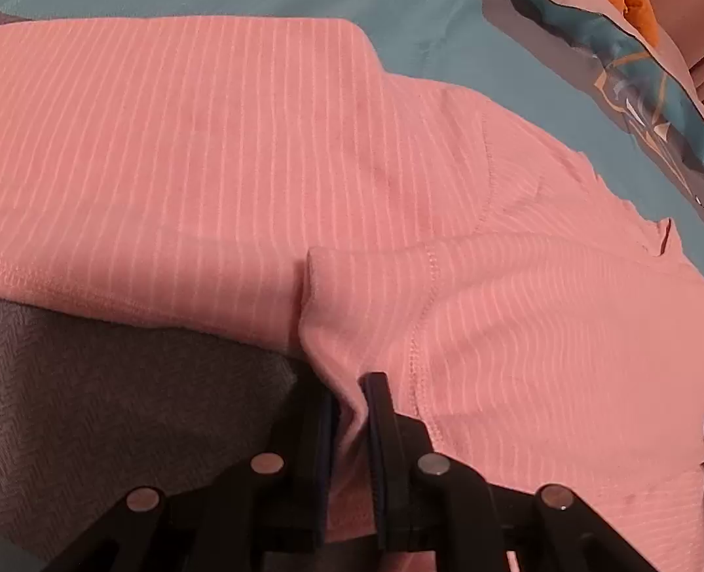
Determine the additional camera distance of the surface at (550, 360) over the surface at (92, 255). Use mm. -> 53
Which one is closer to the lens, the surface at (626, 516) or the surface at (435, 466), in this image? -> surface at (435, 466)
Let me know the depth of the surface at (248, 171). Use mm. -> 119
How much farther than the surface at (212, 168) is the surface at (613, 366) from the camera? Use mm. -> 48
